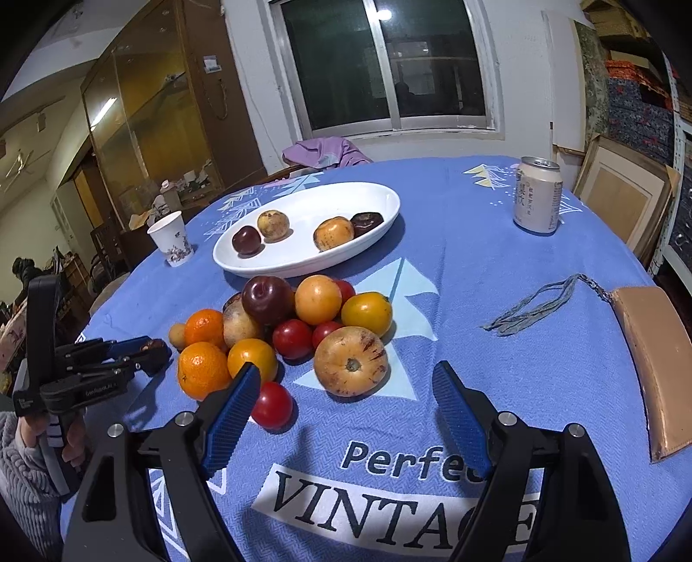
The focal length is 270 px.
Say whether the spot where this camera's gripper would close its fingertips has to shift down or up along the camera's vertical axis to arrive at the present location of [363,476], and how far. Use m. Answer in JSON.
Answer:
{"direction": "down", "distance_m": 0.065}

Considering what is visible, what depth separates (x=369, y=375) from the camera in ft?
0.52

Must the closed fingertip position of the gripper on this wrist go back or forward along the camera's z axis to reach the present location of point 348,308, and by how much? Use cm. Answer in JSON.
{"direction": "forward", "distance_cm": 6.3}

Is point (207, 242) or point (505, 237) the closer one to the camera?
point (505, 237)

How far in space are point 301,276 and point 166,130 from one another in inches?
60.61

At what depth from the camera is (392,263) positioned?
27.5 centimetres

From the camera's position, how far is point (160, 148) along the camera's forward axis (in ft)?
3.82

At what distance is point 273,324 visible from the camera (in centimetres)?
19.3

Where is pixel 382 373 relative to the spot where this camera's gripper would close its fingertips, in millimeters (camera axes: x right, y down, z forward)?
(21, 13, 34)

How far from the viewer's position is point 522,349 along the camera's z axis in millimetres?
163

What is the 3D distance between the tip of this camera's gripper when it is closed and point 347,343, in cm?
3.1

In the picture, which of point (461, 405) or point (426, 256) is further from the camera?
point (426, 256)

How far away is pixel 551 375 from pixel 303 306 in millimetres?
190

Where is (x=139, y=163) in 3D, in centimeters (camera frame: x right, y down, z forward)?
(-150.3, -94.9, 130.2)

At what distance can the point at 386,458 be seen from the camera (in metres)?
0.13

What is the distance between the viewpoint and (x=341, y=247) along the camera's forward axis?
24.4cm

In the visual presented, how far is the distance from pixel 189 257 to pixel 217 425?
1.442 ft

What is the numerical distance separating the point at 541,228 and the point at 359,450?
0.32 m

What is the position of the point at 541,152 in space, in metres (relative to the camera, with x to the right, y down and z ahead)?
(1.031, -0.761, 0.986)

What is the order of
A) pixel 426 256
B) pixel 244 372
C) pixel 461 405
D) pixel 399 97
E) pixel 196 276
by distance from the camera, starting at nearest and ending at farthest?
pixel 461 405
pixel 244 372
pixel 426 256
pixel 196 276
pixel 399 97

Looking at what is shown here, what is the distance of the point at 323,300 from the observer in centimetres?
19.2

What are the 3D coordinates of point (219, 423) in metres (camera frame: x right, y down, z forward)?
(-0.041, 0.042, 0.072)

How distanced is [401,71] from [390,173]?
108.5 centimetres

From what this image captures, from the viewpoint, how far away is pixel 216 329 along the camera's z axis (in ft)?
0.66

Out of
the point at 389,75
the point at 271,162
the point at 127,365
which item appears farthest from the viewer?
the point at 271,162

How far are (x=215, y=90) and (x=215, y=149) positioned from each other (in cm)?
34.4

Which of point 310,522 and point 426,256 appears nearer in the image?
point 310,522
